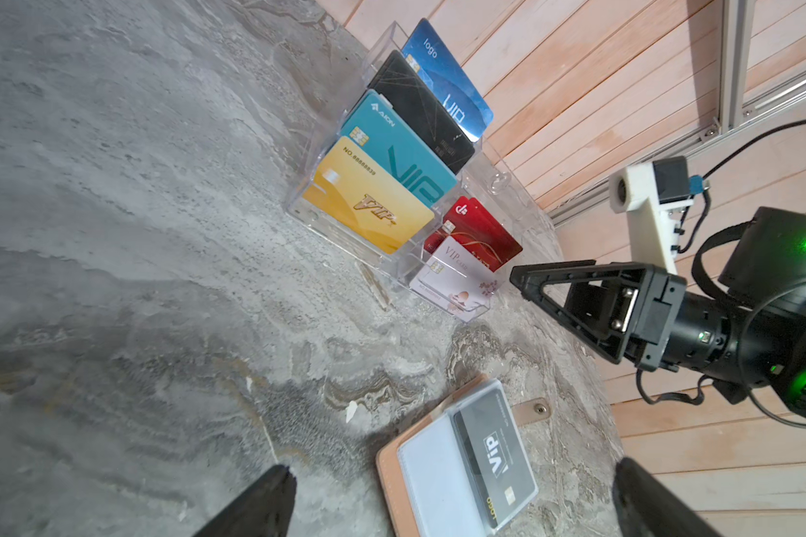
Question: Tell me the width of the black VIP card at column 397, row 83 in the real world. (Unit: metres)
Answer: 0.026m

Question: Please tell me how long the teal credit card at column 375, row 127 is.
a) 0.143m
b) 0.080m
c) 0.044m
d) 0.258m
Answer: b)

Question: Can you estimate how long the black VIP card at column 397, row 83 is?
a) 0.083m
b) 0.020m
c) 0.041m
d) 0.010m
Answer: a)

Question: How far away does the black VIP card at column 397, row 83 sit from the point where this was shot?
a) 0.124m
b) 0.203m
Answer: b)

